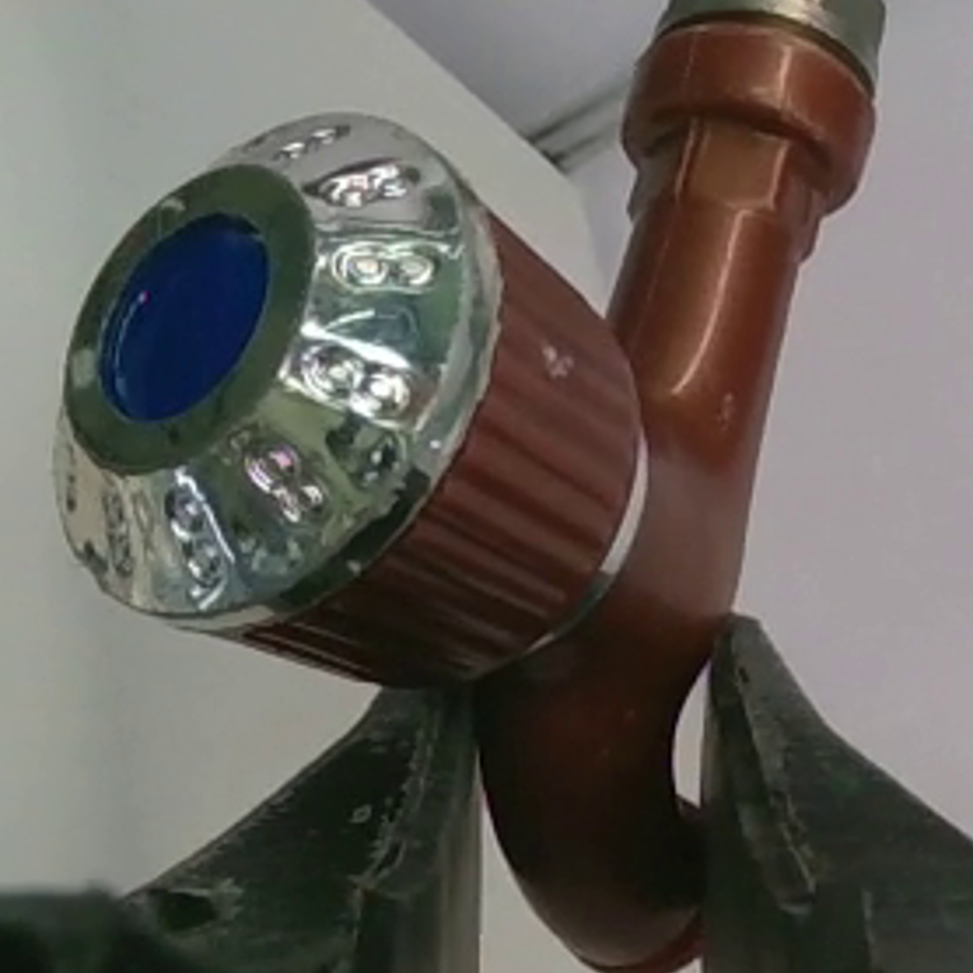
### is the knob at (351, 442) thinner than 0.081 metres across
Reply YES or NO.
YES.

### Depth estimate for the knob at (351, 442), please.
I'd estimate 3.8 inches.

